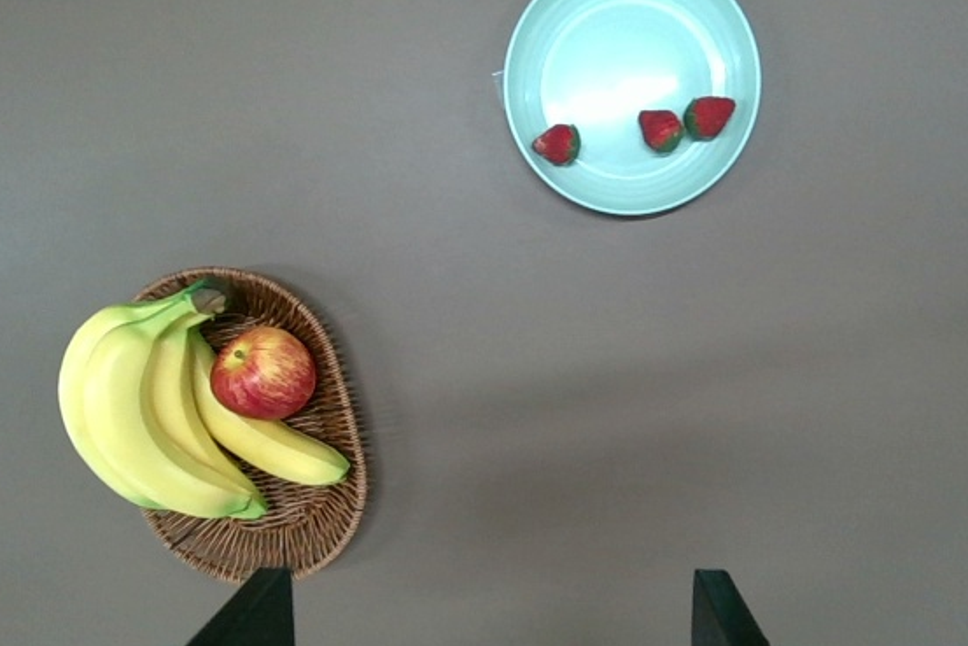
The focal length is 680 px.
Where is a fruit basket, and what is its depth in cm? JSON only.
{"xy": [308, 526], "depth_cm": 59.2}
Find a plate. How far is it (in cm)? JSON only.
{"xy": [631, 32], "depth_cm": 53.1}
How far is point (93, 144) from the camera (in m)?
0.56
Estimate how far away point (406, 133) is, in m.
0.56
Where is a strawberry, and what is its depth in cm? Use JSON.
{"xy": [709, 111], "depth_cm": 51.6}
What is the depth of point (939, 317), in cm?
56.0
